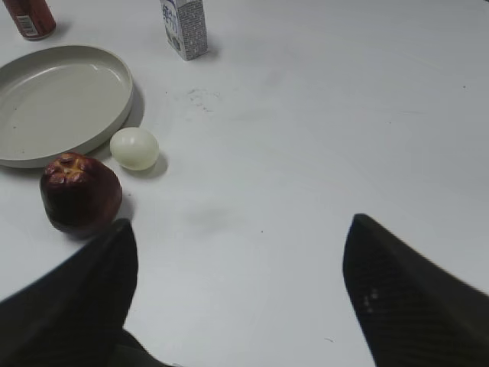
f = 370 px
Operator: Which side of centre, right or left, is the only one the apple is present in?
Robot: left
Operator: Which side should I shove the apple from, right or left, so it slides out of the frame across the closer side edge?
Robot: right
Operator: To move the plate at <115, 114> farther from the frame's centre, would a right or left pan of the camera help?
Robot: right
